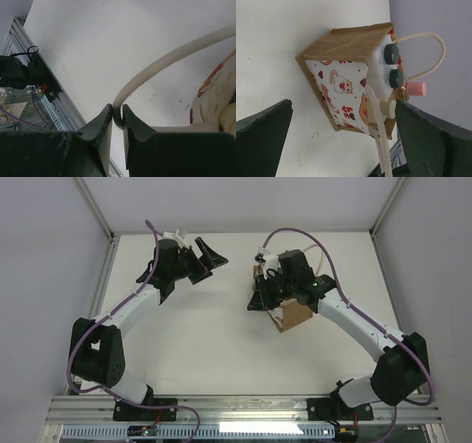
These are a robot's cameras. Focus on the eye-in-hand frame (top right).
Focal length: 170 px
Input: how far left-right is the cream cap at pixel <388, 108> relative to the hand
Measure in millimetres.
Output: Right 88 millimetres.
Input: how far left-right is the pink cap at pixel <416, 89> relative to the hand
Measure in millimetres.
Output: Right 149 millimetres.
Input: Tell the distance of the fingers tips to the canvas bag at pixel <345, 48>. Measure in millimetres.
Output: About 178 millimetres.
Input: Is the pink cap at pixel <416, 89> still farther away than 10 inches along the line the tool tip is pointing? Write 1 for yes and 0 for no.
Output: 0
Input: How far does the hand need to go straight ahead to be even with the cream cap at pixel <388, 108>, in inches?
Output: About 3.9 inches.
